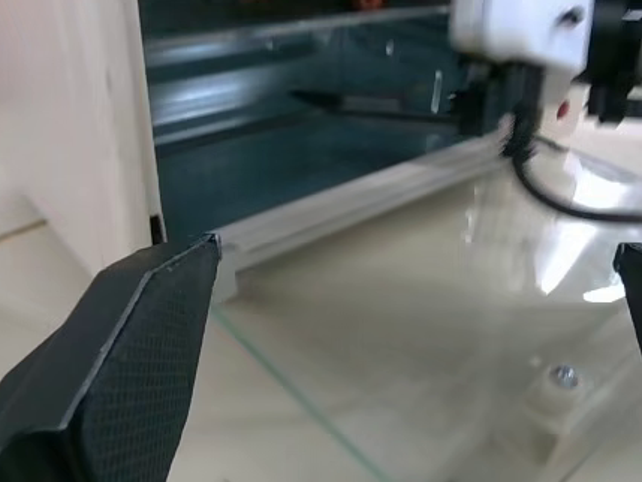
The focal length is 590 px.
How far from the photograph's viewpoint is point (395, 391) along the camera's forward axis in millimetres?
238

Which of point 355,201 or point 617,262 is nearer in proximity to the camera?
point 617,262

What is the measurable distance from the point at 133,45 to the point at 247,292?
13.7 centimetres

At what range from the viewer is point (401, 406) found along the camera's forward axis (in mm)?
232

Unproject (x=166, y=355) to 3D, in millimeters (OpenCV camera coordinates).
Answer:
(-20, 15, 78)

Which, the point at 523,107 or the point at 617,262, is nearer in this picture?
the point at 617,262

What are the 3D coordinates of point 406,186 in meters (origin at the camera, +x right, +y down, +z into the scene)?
(0.043, -0.028, 0.295)

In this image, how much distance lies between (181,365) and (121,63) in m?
0.14

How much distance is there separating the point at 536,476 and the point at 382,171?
0.515ft

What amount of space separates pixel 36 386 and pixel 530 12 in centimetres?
17.7

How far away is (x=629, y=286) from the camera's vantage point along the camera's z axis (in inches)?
3.71

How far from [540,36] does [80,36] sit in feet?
0.49

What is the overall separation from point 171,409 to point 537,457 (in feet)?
0.57

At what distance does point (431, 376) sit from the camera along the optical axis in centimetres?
24.4

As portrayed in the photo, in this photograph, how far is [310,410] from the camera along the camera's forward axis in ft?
0.76

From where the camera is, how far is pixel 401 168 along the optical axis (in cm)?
29.9

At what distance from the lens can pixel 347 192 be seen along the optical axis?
0.924 feet

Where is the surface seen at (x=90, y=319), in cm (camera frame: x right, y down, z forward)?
(-2.6, 0.9, 7.1)

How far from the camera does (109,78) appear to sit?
0.626 feet

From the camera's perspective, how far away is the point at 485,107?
8.73 inches
